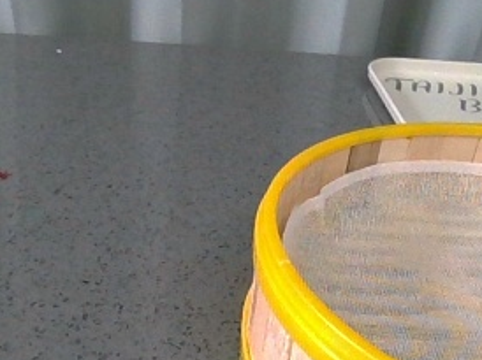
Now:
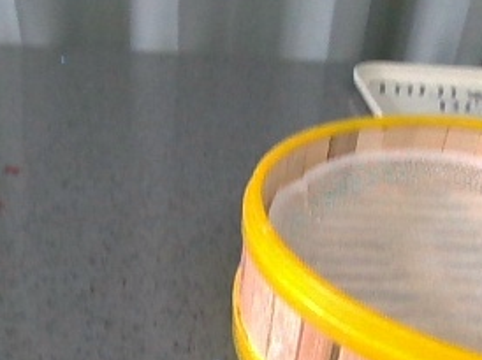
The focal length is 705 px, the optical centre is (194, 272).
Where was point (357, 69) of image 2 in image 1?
[372, 65]
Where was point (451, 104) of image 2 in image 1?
[472, 103]
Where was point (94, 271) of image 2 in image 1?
[87, 293]
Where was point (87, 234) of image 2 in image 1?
[80, 249]
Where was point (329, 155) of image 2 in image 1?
[349, 167]
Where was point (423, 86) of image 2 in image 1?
[441, 84]
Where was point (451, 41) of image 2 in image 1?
[470, 36]
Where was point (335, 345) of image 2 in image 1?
out of view
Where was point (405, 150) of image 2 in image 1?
[431, 161]
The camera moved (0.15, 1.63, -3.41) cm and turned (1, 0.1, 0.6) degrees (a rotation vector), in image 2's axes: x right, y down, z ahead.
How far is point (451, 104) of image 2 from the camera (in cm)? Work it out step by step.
Same point in image 1: (472, 103)
Lens distortion: small
Corrected for the turn = (472, 103) rotated by (-1, -0.1, -0.6) degrees = (468, 113)
Disparity in x = 468 - 451 = 17 px
Pixels from centre = 468 - 194 = 274 px
Depth = (focal length · move right - pixels from centre · move ahead) / disparity = (705 · 0.15 - 274 · (-3.41)) / 17 = (105.75 - (-934.34)) / 17 = 1040.09 / 17 = 61.2 cm
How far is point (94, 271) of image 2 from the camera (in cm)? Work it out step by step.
Same point in image 1: (87, 293)
Lens distortion: small
Corrected for the turn = (87, 293) rotated by (-1, -0.1, -0.6) degrees = (86, 306)
Disparity in y = 306 - 271 = 35 px
Pixels from centre = 306 - 272 = 34 px
Depth = (focal length · move down - pixels from centre · move ahead) / disparity = (705 · 1.63 - 34 · (-3.41)) / 35 = (1149.15 - (-115.94)) / 35 = 1265.09 / 35 = 36.1 cm
